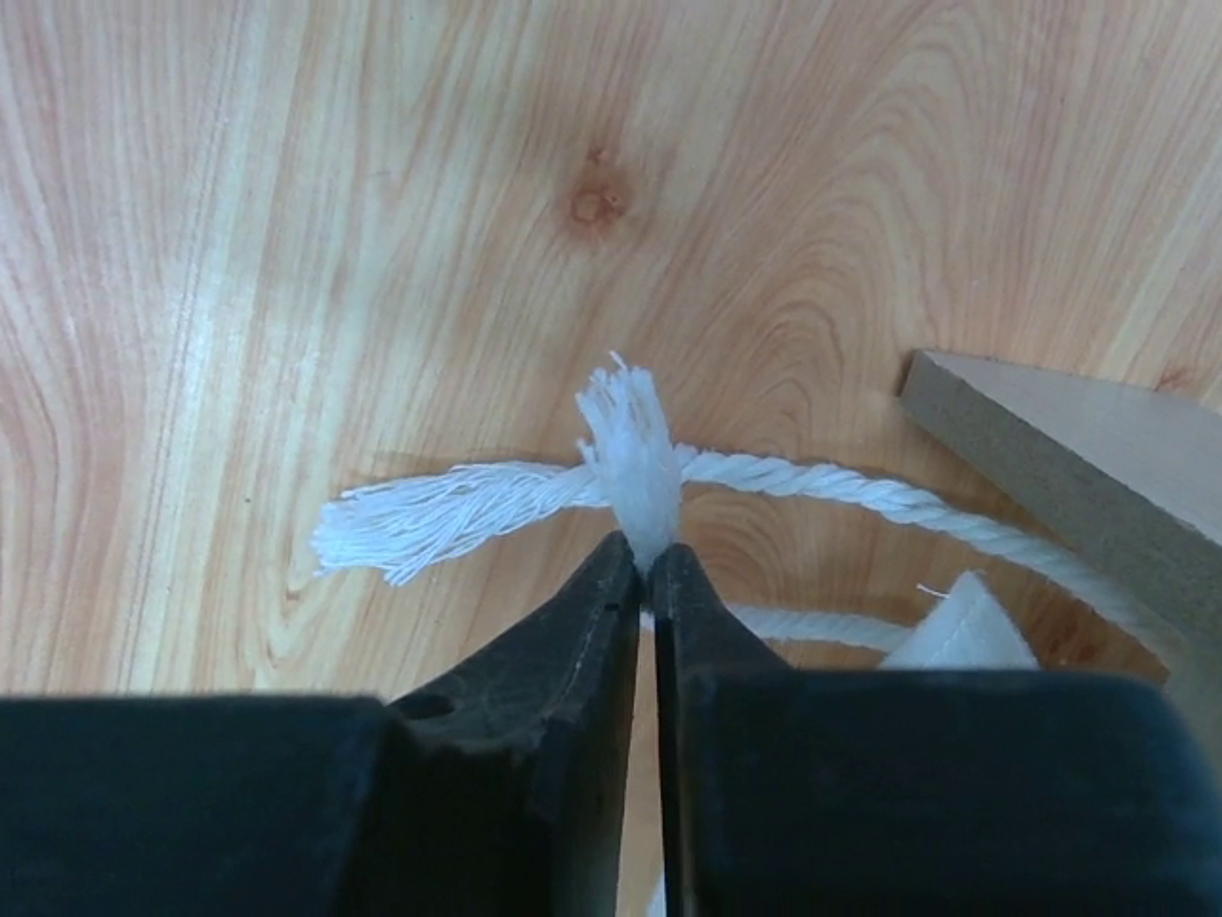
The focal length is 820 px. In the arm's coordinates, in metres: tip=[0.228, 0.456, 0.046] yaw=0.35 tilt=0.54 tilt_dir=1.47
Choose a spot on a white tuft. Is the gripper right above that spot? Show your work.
White tuft: pixel (638, 491)
Going straight down, the gripper lands at: (622, 494)
Offset right in the image ≈ -0.002 m
Offset up in the image ≈ 0.012 m
Image right, in the arm's axes = (cos(yaw), sin(yaw)) = (cos(0.35), sin(0.35)) = (0.939, 0.343)
Image up, in the arm's axes = (-sin(yaw), cos(yaw)) = (-0.343, 0.939)
Move = offset right × image right + offset up × image up = -0.002 × (0.939, 0.343) + 0.012 × (-0.343, 0.939) = (-0.006, 0.011) m
New position = tip + move = (0.228, 0.456) + (-0.006, 0.011) = (0.222, 0.467) m
Distance to move = √((-0.006)² + 0.011²) = 0.013 m
Lined up (within 0.02 m)? 0.013 < 0.02, so yes
